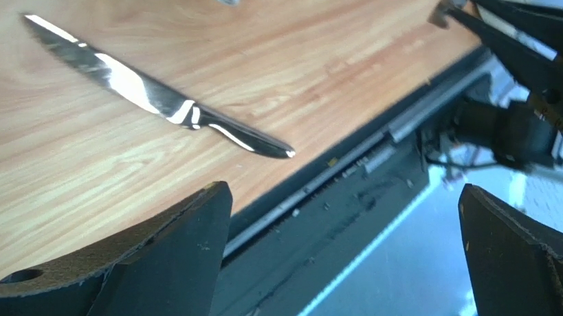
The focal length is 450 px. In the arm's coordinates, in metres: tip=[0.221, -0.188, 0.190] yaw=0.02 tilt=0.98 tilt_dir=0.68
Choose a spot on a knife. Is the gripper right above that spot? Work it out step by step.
Knife: at (118, 76)
Where the gripper would land: (107, 98)
Gap right in the picture ~ 0.007 m
Gap up in the picture ~ 0.013 m
Picture right, in the arm's axes = (cos(yaw), sin(yaw)) = (cos(0.02), sin(0.02)) = (1.000, 0.020)
Picture up, in the arm's axes = (-sin(yaw), cos(yaw)) = (-0.020, 1.000)
Move = gap right * picture right + gap up * picture up = 0.007 * (1.000, 0.020) + 0.013 * (-0.020, 1.000) = (0.007, 0.013) m
Target = tip + move = (0.221, -0.188) + (0.007, 0.013) = (0.228, -0.175) m
Distance to move = sqrt(0.007**2 + 0.013**2) = 0.015 m
Lined up (within 0.02 m)? 0.015 < 0.02, so yes
